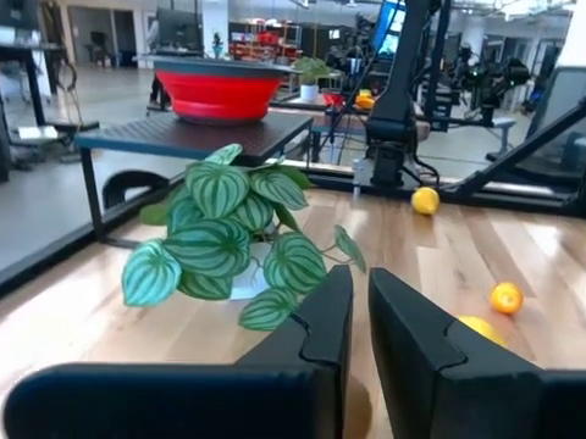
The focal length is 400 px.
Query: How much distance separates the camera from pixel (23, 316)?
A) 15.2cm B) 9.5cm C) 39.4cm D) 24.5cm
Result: C)
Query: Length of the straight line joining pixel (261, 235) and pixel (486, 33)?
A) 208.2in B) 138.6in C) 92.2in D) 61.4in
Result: B)
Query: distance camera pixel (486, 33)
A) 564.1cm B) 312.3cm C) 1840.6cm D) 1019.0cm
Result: B)
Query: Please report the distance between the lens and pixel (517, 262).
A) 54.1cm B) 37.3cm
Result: A)
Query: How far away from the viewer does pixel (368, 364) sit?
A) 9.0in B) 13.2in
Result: B)
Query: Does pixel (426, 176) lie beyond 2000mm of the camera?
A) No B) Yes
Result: A)
